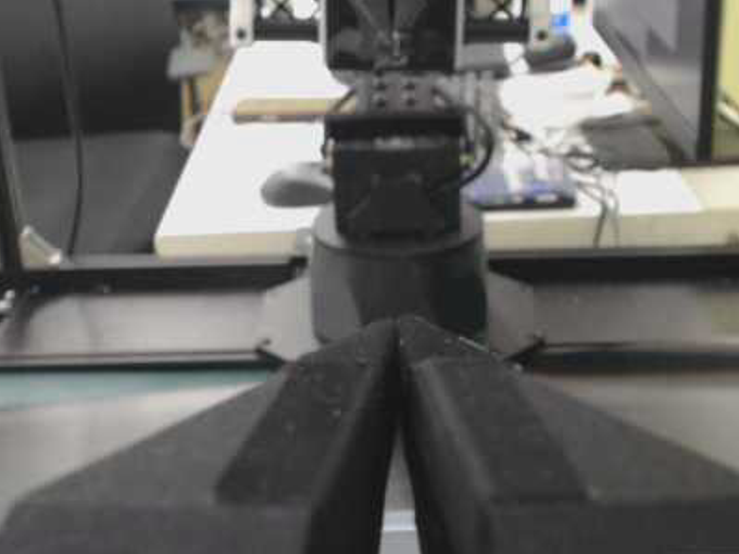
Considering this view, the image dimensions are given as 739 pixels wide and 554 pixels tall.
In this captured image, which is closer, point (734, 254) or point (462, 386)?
point (462, 386)

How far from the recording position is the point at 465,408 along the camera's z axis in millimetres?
110

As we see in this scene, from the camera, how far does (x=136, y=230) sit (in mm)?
1464

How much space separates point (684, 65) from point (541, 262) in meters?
0.298

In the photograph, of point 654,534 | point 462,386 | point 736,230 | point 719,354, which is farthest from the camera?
point 736,230

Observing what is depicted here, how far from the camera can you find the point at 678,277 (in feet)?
2.895

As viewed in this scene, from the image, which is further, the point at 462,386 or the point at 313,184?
the point at 313,184

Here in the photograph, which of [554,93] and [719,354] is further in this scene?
[554,93]

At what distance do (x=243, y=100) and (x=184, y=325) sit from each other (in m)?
0.623

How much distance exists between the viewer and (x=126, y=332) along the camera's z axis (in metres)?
0.820

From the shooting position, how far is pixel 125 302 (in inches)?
33.78

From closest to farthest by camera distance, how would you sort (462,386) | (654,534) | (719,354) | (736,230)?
(654,534) → (462,386) → (719,354) → (736,230)

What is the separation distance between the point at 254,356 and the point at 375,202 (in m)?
0.128

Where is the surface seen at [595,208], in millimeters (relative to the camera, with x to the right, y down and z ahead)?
(215, -65, 1147)

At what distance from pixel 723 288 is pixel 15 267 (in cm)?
51.2

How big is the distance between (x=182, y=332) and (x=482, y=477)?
74.1cm

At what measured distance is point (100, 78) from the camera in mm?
1802

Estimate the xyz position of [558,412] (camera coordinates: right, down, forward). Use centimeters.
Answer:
(1.7, 1.2, 10.9)

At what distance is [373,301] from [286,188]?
0.438 m

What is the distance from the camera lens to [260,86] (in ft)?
4.846

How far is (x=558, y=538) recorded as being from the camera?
0.081 meters

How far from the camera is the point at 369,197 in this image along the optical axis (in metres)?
0.735

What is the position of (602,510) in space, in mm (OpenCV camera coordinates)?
(16, 16, 84)
